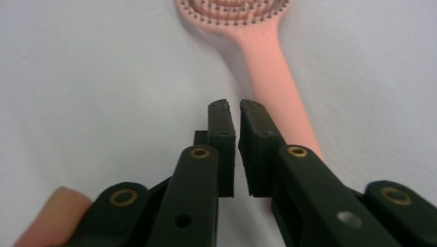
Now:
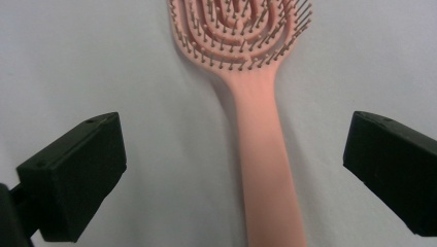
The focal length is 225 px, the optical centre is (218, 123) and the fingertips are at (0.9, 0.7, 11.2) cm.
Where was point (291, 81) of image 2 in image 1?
[291, 42]
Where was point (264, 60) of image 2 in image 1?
[265, 15]
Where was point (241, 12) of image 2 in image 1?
out of view
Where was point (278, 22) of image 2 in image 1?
out of view
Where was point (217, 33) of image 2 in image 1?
[220, 0]
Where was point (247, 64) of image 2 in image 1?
[251, 19]
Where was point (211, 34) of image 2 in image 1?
[215, 1]
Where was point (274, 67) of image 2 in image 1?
[276, 20]
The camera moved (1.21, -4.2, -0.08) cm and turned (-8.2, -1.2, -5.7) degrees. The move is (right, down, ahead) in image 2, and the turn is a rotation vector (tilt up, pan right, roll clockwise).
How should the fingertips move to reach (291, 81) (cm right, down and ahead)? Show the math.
Match in image 1: (291, 42)
Lens distortion: small
Corrected for the turn = (291, 42) rotated by (8.2, 1.2, 5.7) degrees = (311, 11)
Shift in y = 11 - 81 = -70 px
Pixels from centre = 11 - 123 = -112 px
Depth = (focal length * move down - pixels from centre * move ahead) / shift = (225 * (-4.2) - (-112) * (-0.08)) / (-70) = (-945 - 8.96) / (-70) = -953.96 / (-70) = 13.6 cm
Right of the camera = (x - centre x) * depth / focal length = (291 - 218) * 13.6 / 225 = 4.4 cm
Down from the camera = (y - centre y) * depth / focal length = (81 - 123) * 13.6 / 225 = -2.5 cm
From the fingertips = (right, down, depth) - fingertips = (4.4, -2.5, 13.6) - (0.9, 0.7, 11.2) = (3.5, -3.2, 2.4) cm
Would the fingertips close on that exact spot? no
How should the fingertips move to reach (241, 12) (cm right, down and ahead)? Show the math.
Match in image 1: out of view, so can't triangulate
Depth: about 12.9 cm
Right of the camera = (x - centre x) * depth / focal length = (241 - 218) * 12.9 / 225 = 1.3 cm
Down from the camera = (y - centre y) * depth / focal length = (12 - 123) * 12.9 / 225 = -6.4 cm
From the fingertips = (right, down, depth) - fingertips = (1.3, -6.4, 12.9) - (0.9, 0.7, 11.2) = (0.4, -7.1, 1.7) cm
Would the fingertips close on that exact spot? no
